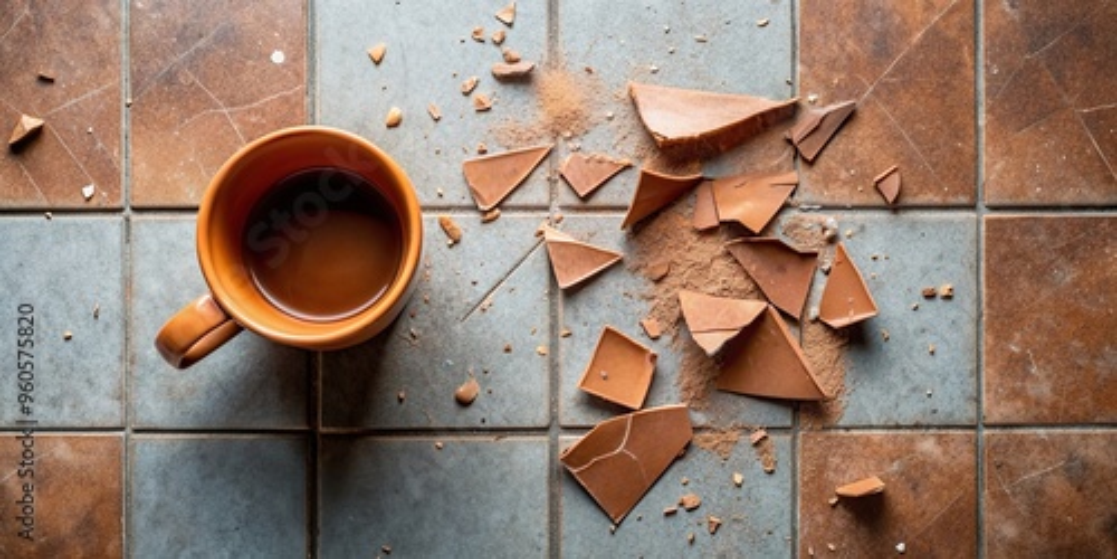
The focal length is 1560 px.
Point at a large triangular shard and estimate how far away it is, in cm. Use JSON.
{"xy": [704, 115], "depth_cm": 66.9}
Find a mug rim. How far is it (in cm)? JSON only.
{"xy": [333, 327], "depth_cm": 61.6}
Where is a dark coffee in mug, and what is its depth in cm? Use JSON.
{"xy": [322, 244], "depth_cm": 63.1}
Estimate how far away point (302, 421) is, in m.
0.671
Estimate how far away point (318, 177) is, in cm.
63.5
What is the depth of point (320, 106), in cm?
67.3
